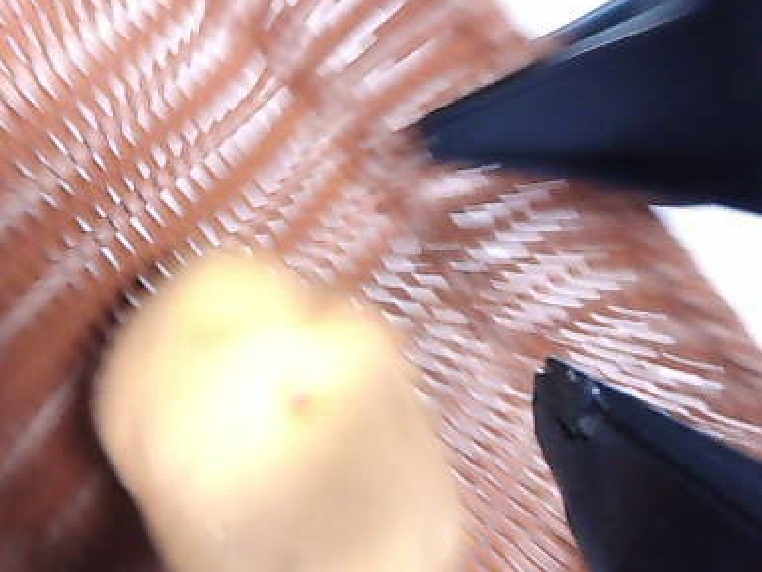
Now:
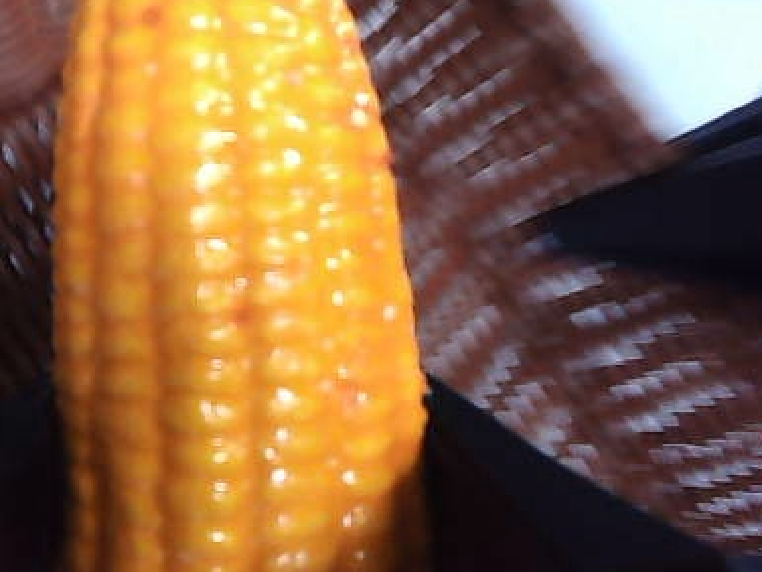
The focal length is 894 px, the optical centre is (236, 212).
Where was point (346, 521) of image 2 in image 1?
moved
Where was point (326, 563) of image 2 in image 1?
moved
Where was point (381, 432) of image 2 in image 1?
moved
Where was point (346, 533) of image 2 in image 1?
moved
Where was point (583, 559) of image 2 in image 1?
on the gripper
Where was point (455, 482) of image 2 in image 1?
on the gripper
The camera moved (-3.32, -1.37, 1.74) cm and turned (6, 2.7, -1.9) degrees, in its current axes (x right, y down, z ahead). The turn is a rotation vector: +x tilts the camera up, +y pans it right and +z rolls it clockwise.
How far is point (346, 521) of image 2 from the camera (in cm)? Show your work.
Same point in image 1: it moved, so can't triangulate
Estimated depth ≈ 8.2 cm
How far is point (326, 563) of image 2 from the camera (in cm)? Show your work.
Same point in image 1: it moved, so can't triangulate
Estimated depth ≈ 8.1 cm
